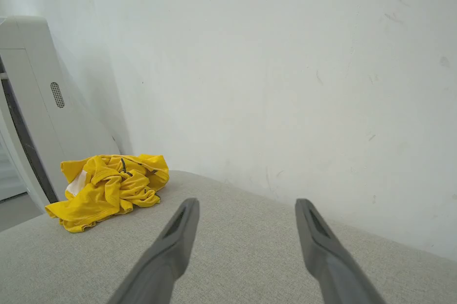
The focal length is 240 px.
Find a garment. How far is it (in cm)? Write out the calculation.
Location: (108, 187)
Endpoints: (100, 155), (111, 216)
Size in the image = √((111 - 100)² + (216 - 155)²) = 62 px
Actual size ≈ 11.5 cm
Depth = focal length · actual size / size in the image = 240 · 11.5 / 62 = 44.5 cm
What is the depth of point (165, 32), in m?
0.705
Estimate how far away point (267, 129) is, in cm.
60.5
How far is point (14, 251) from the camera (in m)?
0.356
